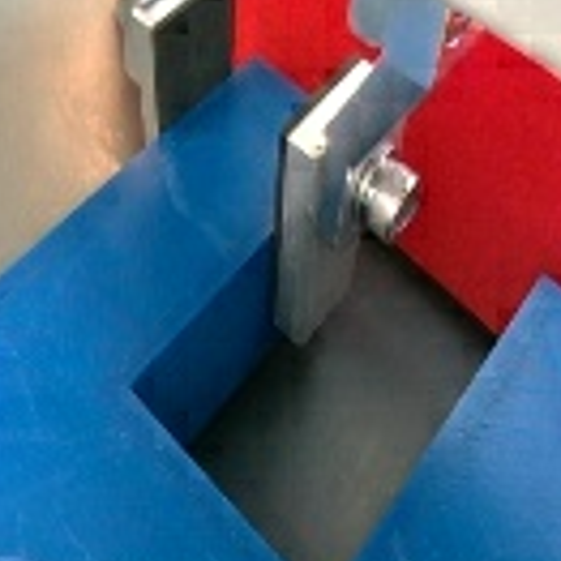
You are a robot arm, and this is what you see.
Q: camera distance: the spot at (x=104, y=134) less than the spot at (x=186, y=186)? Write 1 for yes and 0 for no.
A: 0
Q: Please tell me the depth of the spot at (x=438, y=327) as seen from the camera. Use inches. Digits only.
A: 6.6
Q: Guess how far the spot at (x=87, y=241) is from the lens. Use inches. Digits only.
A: 4.9
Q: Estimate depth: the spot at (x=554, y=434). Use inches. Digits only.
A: 4.3
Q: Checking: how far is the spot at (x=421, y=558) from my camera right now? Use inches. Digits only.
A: 3.8
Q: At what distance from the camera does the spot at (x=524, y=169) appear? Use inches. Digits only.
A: 5.5
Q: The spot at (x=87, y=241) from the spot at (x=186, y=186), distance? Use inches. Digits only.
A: 0.9
